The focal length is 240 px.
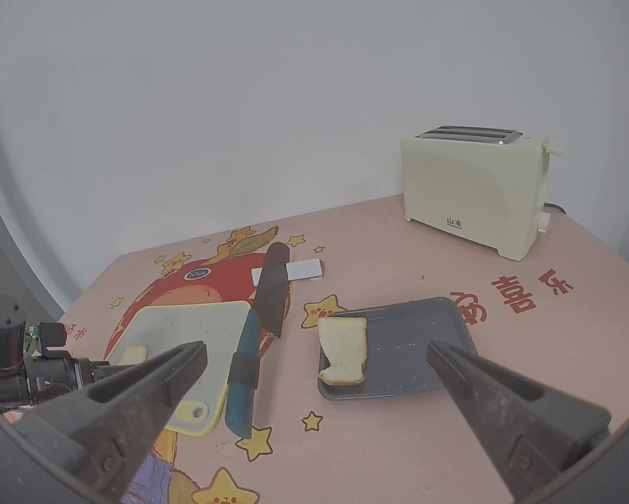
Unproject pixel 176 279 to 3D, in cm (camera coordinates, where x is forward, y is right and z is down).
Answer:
(47.2, -29.6, 6.3)

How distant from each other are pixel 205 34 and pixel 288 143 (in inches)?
12.05

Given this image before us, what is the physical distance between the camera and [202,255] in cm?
53.1

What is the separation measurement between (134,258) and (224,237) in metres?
0.33

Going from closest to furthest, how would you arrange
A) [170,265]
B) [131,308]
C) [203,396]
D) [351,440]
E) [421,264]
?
[351,440]
[203,396]
[421,264]
[131,308]
[170,265]

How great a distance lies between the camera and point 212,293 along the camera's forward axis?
1.326 feet

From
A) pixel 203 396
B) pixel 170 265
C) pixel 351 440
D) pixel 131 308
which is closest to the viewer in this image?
pixel 351 440

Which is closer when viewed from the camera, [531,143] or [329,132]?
[531,143]

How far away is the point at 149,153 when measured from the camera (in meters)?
0.50

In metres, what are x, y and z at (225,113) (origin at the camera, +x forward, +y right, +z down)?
(0.445, -0.195, -0.295)

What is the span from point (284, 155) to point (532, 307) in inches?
20.18

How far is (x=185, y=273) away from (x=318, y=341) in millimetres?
357

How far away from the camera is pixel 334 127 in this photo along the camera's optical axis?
1.489 ft

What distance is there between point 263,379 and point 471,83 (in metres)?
0.65

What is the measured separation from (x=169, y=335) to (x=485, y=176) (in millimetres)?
516

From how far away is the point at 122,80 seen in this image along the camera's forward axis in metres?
0.39

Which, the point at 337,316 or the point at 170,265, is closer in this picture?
the point at 337,316

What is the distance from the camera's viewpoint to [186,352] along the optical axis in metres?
0.09

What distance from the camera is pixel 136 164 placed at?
512mm

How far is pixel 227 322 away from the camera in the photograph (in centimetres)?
33.6

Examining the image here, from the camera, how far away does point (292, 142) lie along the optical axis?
0.48m

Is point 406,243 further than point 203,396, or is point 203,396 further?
point 406,243

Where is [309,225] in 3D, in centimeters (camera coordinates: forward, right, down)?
(52.4, -1.2, -5.9)
